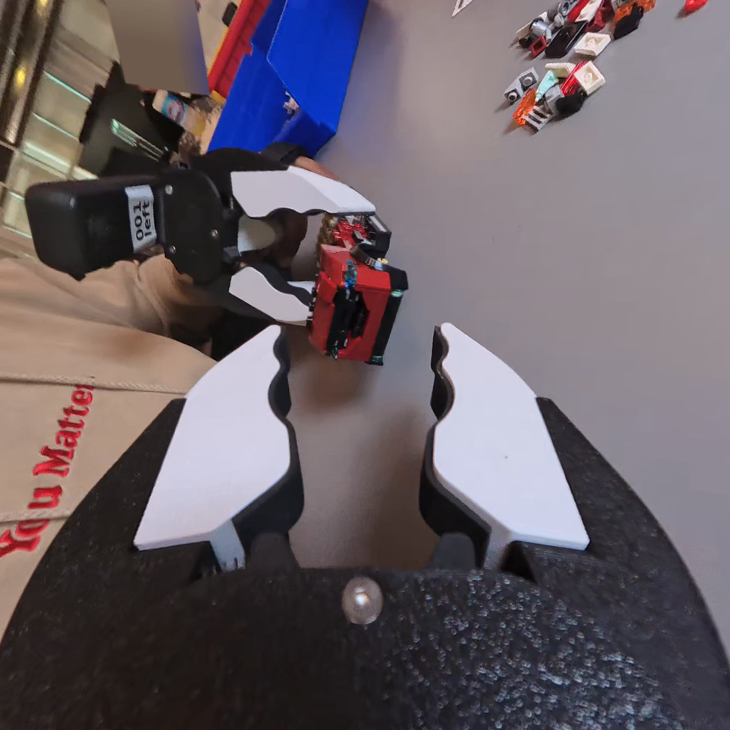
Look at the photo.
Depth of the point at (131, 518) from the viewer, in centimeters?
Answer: 6 centimeters.
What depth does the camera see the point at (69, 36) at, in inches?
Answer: 174 inches.
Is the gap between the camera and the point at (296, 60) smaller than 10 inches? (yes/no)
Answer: No.
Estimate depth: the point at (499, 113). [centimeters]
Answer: 22 centimeters.
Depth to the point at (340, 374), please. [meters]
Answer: 0.26 meters.
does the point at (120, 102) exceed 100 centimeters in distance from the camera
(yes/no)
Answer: Yes.
